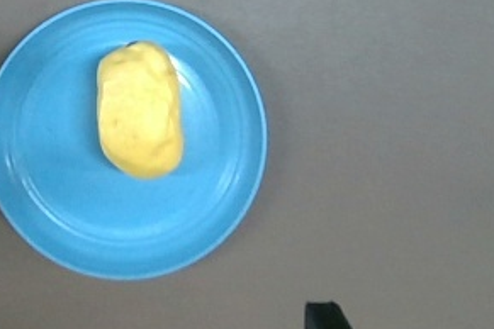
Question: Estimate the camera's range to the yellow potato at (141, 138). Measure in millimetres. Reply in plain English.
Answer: From where the picture was taken, the yellow potato at (141, 138) is about 425 mm away.

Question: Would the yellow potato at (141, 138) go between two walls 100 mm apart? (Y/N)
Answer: Y

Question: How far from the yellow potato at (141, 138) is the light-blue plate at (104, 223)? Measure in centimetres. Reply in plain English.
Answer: The vector from the light-blue plate at (104, 223) to the yellow potato at (141, 138) has a length of 8.3 cm.

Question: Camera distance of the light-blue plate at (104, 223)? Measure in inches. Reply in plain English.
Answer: In this image, the depth of the light-blue plate at (104, 223) is roughly 18.5 in.

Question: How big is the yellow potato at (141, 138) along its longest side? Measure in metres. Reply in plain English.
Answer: In the real world, the longest dimension of the yellow potato at (141, 138) is about 0.089 m.

